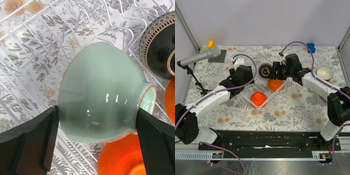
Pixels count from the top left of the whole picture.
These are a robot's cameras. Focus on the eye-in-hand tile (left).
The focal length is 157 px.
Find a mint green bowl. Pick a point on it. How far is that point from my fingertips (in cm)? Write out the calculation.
Where the fingertips would meet: pixel (97, 108), depth ≈ 14.9 cm
Mint green bowl: pixel (100, 90), depth ≈ 13.3 cm
Forward = object depth - fingertip depth = 13.3 - 14.9 = -1.6 cm
Right of the fingertips ≈ 0.4 cm
Down from the fingertips ≈ -1.7 cm
Straight-line distance = √(forward² + right² + down²) = √((-1.6)² + 0.4² + (-1.7)²) = 2.4 cm
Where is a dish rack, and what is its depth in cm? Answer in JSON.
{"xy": [17, 39], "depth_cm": 29.9}
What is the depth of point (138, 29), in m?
0.331
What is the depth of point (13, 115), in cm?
28.1
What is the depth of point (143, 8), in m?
0.339
